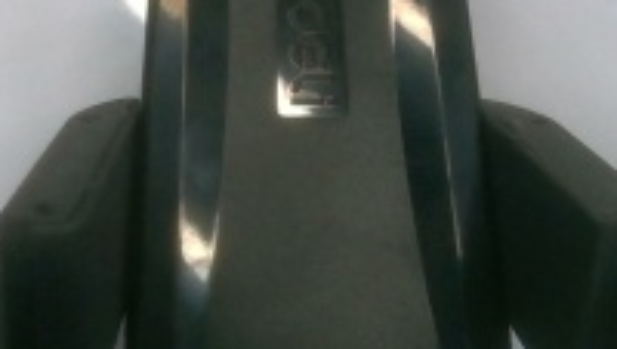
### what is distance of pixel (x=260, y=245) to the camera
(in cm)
8.0 cm

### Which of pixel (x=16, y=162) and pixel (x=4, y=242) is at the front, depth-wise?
pixel (x=4, y=242)

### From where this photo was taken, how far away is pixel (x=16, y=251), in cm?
6.0 cm

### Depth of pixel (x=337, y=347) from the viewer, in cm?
7.7 cm

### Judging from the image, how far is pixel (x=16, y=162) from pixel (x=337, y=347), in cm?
7.1 cm

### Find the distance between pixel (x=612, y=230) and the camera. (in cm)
6.8 cm

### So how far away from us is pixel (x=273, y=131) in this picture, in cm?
8.4 cm

